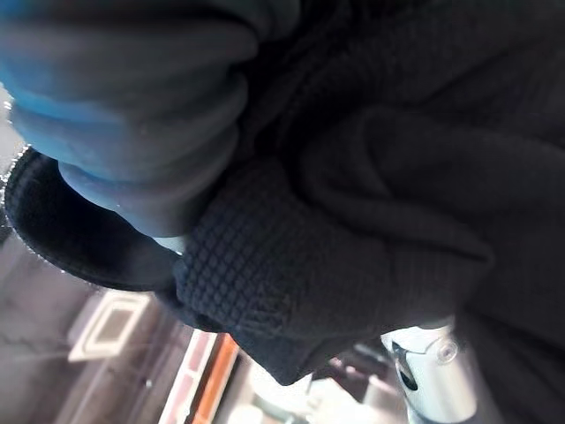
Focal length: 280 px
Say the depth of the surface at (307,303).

6.9 centimeters

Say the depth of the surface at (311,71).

6.5 centimeters

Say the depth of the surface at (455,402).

11.1 centimeters

